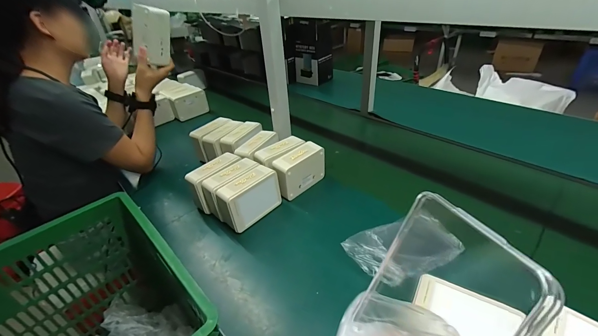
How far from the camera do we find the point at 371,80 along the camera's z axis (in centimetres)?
101.7

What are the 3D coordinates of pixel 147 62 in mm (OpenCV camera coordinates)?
(-385, -269, 706)

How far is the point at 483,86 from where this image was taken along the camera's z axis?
1804 millimetres

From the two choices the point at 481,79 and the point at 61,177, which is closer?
the point at 61,177

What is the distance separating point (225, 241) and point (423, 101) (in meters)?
1.180

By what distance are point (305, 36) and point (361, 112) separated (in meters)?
0.476

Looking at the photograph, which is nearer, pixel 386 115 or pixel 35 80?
pixel 35 80

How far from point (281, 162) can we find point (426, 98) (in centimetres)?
101.8

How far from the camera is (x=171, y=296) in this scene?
786 mm

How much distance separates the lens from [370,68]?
0.987m

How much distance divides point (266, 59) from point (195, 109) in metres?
0.566

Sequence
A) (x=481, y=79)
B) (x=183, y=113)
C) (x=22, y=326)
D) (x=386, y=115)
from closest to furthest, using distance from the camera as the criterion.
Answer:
(x=22, y=326)
(x=183, y=113)
(x=386, y=115)
(x=481, y=79)

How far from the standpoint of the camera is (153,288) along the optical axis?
78.7 cm

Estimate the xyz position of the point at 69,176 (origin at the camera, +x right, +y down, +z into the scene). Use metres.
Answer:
(-0.620, 0.022, 0.749)

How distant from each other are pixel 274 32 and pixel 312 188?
39.6 centimetres

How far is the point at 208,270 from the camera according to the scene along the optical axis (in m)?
0.563

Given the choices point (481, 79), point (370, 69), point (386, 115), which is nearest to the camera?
point (370, 69)

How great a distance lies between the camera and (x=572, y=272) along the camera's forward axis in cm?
55.3

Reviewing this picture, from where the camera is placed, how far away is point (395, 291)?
0.495 meters

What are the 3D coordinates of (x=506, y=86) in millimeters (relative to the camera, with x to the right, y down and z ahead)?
(1261, -493, 1687)

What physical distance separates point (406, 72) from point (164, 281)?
2.466 metres

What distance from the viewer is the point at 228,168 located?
65.9 centimetres

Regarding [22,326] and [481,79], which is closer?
[22,326]
